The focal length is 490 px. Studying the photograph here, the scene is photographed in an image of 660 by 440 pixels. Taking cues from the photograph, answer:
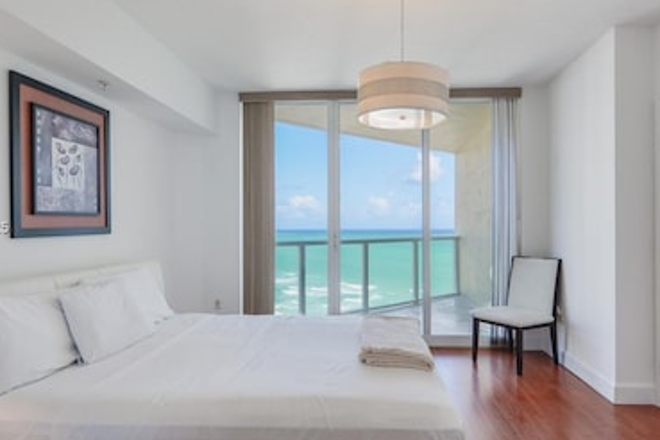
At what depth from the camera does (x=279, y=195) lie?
5.09 meters

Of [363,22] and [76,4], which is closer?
[76,4]

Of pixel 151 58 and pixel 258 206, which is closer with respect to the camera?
pixel 151 58

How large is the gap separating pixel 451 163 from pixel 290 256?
6.37 ft

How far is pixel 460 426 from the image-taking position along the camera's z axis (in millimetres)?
1831

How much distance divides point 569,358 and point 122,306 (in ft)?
11.8

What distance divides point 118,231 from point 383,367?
8.08ft

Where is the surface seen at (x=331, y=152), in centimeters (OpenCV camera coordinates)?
(3, -68, 499)

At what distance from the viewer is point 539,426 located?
2.95 meters

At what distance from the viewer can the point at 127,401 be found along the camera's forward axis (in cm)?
193

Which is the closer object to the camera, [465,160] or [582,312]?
[582,312]

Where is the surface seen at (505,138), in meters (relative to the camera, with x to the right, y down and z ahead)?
(1.76, -0.81, 4.77)

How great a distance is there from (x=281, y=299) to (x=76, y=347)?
281cm

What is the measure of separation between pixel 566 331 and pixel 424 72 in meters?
3.04

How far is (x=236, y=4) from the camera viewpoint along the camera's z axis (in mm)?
3039

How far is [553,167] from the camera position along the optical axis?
4618 millimetres

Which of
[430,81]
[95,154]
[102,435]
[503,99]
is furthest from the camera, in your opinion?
[503,99]

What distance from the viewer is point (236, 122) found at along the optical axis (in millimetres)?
4980

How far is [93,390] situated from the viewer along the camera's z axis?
2.01 m

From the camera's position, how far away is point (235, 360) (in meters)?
2.43

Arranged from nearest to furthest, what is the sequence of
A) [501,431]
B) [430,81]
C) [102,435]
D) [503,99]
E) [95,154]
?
[102,435], [430,81], [501,431], [95,154], [503,99]

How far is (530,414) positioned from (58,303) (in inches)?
115

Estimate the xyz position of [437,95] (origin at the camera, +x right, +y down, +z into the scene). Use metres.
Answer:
(0.53, -0.61, 2.38)
